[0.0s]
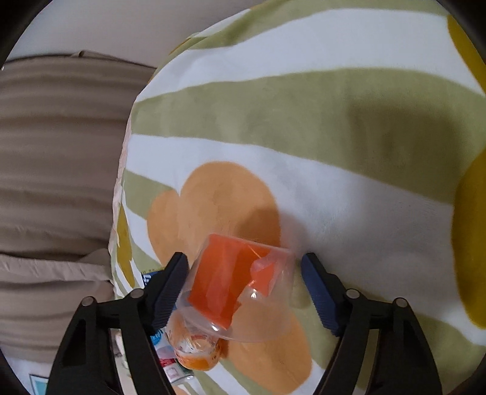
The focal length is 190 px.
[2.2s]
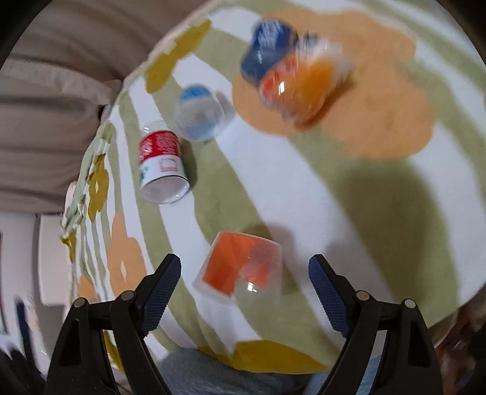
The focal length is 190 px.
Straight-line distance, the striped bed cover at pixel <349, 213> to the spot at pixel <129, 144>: 436 mm.
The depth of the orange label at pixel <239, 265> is 137 mm.
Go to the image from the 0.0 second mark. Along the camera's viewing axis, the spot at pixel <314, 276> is 90 mm out.
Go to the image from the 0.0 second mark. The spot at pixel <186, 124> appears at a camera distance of 184 mm.
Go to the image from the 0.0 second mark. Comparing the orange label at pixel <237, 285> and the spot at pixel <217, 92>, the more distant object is the spot at pixel <217, 92>.
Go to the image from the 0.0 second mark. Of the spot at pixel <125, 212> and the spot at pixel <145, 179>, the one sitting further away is the spot at pixel <125, 212>.
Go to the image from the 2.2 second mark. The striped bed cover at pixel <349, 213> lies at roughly 128 mm from the camera.
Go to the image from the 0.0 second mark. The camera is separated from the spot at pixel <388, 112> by 68 mm.
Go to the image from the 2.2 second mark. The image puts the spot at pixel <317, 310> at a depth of 132 mm.
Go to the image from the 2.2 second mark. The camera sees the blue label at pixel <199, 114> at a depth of 195 mm.
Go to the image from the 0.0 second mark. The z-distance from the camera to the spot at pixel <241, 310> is 90 mm.
